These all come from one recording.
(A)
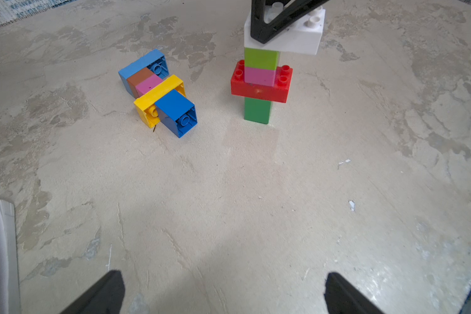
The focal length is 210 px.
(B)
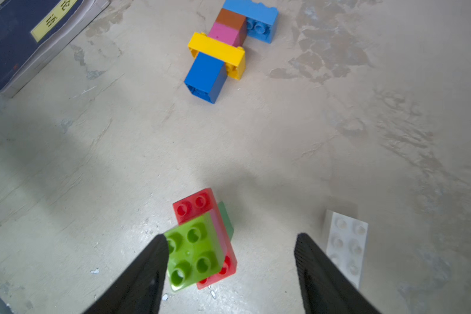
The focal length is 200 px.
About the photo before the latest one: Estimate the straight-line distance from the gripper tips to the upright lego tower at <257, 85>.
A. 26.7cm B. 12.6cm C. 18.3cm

C. 18.3cm

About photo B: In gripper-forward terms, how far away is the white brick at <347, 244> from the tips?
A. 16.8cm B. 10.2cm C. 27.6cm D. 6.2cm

D. 6.2cm

